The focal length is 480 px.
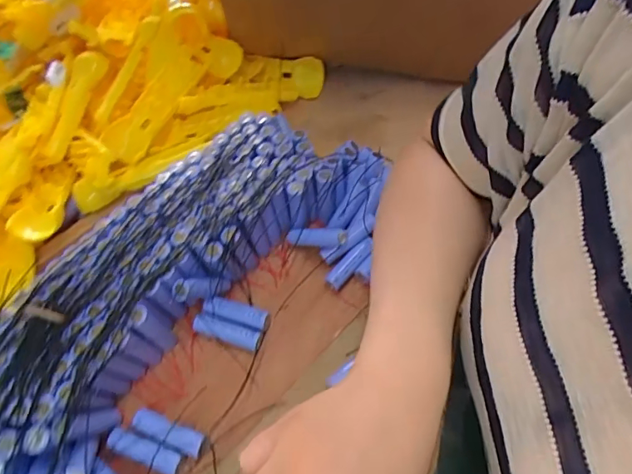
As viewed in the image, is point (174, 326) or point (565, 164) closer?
point (565, 164)

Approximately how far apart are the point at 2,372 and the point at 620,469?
42.0 cm

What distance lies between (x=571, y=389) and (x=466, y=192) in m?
0.178

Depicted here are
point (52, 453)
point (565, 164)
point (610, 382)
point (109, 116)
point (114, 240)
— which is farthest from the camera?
point (109, 116)

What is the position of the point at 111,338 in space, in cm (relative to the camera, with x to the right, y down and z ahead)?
(-16.9, 8.3, 39.3)

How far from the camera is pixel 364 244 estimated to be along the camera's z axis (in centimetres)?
48.5

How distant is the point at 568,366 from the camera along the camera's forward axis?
0.233m

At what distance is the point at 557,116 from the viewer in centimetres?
26.7

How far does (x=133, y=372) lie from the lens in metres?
0.428

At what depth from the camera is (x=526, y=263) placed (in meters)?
0.268

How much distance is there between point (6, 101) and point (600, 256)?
609mm

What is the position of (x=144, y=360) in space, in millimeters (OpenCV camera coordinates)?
(-156, 112, 433)

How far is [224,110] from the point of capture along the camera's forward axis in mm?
583

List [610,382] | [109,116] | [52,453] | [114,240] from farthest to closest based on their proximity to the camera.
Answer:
[109,116], [114,240], [52,453], [610,382]

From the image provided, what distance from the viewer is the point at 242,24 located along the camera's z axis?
71.5 centimetres

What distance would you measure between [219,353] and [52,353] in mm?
138

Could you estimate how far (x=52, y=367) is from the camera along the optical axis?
0.380 metres

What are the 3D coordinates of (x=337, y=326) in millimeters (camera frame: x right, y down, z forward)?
(20, 85, 455)

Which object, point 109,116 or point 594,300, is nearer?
point 594,300

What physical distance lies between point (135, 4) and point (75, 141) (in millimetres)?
268

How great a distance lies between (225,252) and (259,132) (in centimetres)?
15.1

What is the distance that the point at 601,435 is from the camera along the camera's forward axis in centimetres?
21.4

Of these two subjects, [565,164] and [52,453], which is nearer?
[565,164]
